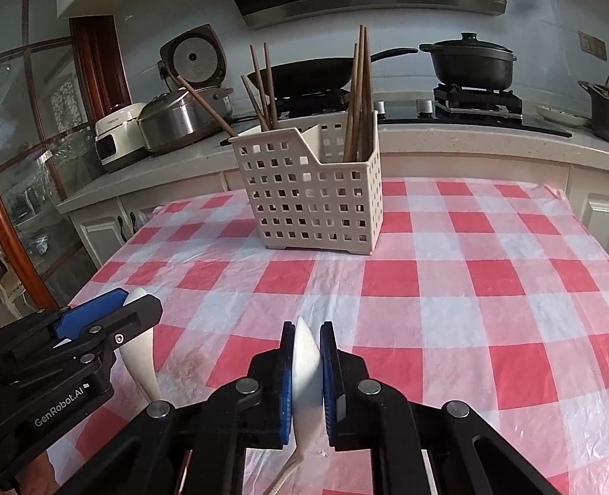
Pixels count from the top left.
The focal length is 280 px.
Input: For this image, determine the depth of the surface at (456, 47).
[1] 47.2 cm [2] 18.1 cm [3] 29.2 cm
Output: [1]
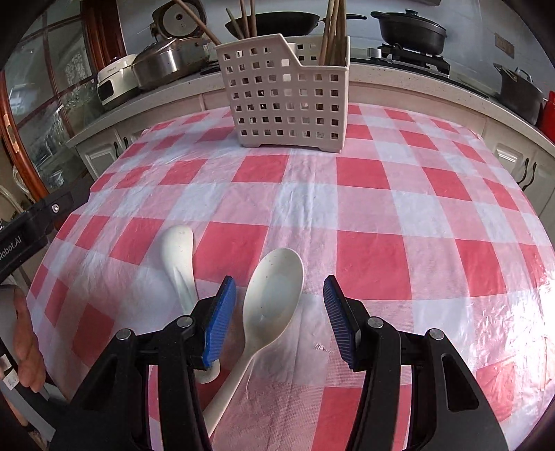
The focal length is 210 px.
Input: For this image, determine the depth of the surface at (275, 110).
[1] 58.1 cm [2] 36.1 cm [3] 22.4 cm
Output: [3]
